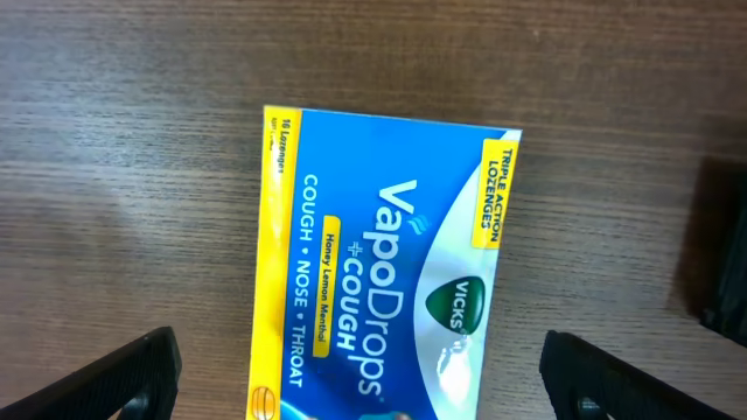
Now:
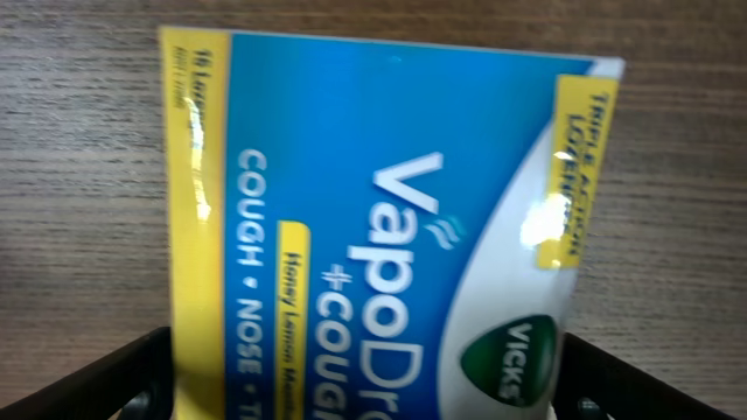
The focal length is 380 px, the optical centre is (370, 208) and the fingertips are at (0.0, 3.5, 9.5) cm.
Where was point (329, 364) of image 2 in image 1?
[348, 302]
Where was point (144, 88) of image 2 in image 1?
[235, 132]
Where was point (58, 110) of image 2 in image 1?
[180, 144]
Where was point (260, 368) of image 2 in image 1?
[306, 303]
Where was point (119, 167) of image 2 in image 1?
[214, 181]
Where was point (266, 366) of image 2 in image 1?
[311, 303]
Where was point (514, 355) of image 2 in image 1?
[458, 300]
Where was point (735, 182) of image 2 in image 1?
[621, 204]
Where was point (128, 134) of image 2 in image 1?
[222, 160]
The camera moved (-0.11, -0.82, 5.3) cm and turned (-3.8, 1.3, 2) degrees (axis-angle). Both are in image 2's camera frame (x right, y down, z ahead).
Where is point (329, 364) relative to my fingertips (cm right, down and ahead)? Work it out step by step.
In image 1: (348, 302)
Lens distortion: small
Without the rotation = (348, 302) rotated by (3.8, -1.3, -2) degrees = (343, 277)
Parallax in y = 277 - 364 = -87 px
Pixels from centre = 277 - 208 = 69 px
Depth = (focal length * move down - pixels from centre * move ahead) / parallax = (380 * (-0.82) - 69 * 5.3) / (-87) = (-311.6 - 365.7) / (-87) = -677.3 / (-87) = 7.8 cm
Right of the camera = (x - centre x) * depth / focal length = (329 - 370) * 7.8 / 380 = -0.8 cm
Down from the camera = (y - centre y) * depth / focal length = (364 - 208) * 7.8 / 380 = 3.2 cm
Offset = (right, down, depth) - fingertips = (-0.8, 3.2, 7.8) - (0.0, 3.5, 9.5) = (-0.8, -0.3, -1.7) cm
Would the fingertips close on that exact spot? yes
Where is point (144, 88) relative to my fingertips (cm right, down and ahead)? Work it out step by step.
In image 1: (235, 132)
Lens distortion: small
Without the rotation = (235, 132) rotated by (3.8, -1.3, -2) degrees = (220, 110)
Parallax in x = 220 - 144 = 76 px
Pixels from centre = 220 - 370 = -150 px
Depth = (focal length * move right - pixels from centre * move ahead) / parallax = (380 * (-0.11) - (-150) * 5.3) / 76 = (-41.8 - (-795)) / 76 = 753.2 / 76 = 9.9 cm
Right of the camera = (x - centre x) * depth / focal length = (144 - 370) * 9.9 / 380 = -5.9 cm
Down from the camera = (y - centre y) * depth / focal length = (88 - 208) * 9.9 / 380 = -3.1 cm
Offset = (right, down, depth) - fingertips = (-5.9, -3.1, 9.9) - (0.0, 3.5, 9.5) = (-5.9, -6.6, 0.4) cm
Would the fingertips close on that exact spot? no
